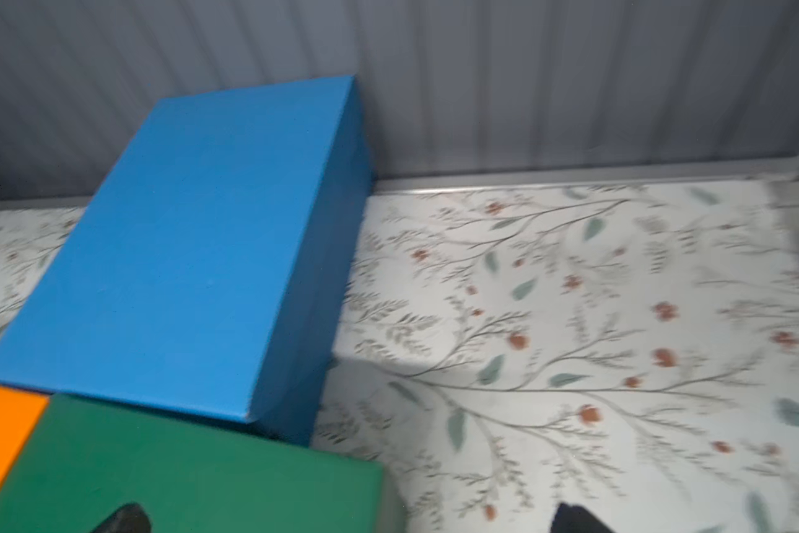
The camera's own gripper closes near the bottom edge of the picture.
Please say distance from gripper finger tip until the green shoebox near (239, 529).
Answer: 16.0 cm
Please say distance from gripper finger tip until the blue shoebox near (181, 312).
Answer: 26.0 cm
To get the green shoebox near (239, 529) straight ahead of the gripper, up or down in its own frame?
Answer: down
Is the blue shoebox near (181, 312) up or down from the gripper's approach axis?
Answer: down
